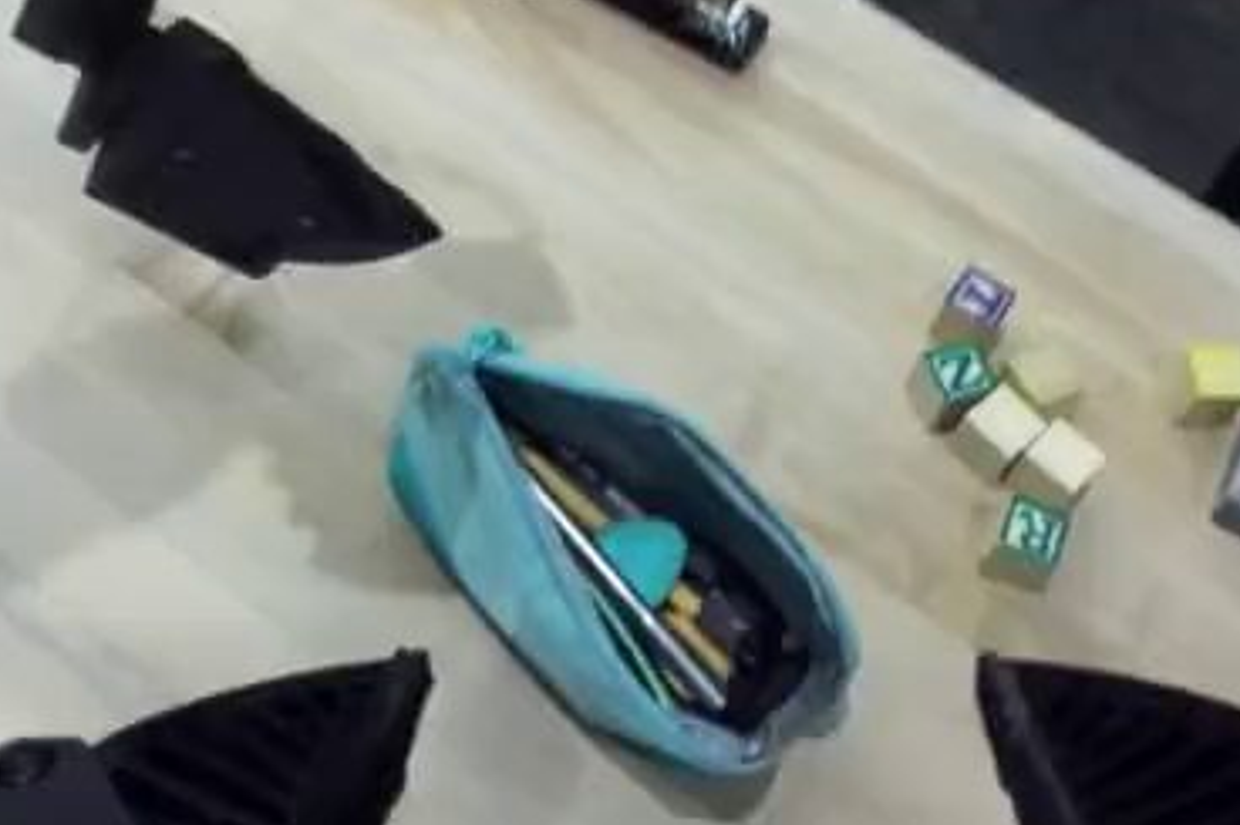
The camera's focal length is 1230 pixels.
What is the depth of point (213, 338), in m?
0.587
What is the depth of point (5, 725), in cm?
50.5
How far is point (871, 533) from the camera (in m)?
0.587
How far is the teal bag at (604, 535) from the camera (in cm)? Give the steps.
Real span ≈ 21.7 cm
Edges: (432, 352), (793, 738)
Span in pixels = √((793 - 432)² + (738 - 352)²) = 529 px
Distance from the camera = focal length × real span / span in pixels = 1230 × 21.7 / 529 = 50.5 cm
